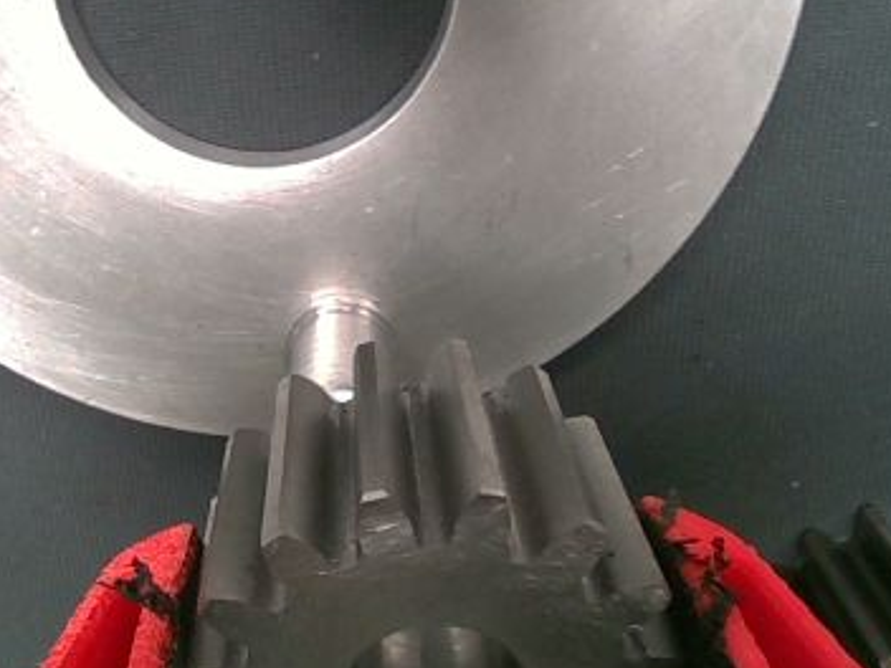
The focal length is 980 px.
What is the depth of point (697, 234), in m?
0.142
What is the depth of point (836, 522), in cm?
16.5
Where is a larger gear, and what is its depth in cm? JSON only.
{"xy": [434, 590], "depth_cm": 7.5}
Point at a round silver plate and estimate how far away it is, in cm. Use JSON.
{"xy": [135, 266], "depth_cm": 13.8}
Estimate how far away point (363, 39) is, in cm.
13.0
